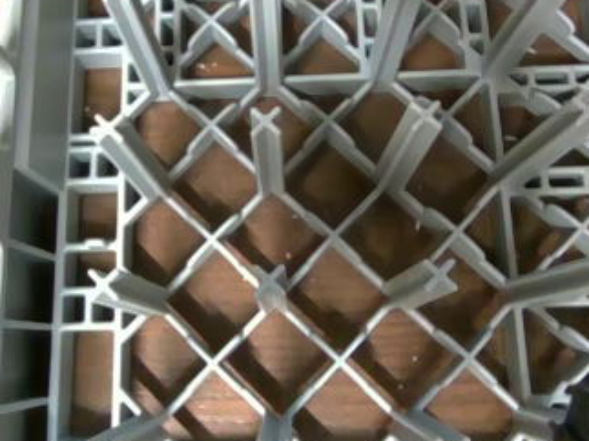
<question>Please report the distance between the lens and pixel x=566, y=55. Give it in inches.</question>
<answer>Roughly 11.5 in.</answer>
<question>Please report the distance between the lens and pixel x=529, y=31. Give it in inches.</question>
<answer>Roughly 9.8 in.</answer>
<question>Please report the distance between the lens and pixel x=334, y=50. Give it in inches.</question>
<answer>Roughly 11.6 in.</answer>
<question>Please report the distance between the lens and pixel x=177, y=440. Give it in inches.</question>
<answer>Roughly 10.3 in.</answer>
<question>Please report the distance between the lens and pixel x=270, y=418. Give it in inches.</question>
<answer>Roughly 10.0 in.</answer>
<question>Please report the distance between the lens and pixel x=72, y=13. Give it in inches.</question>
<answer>Roughly 11.2 in.</answer>
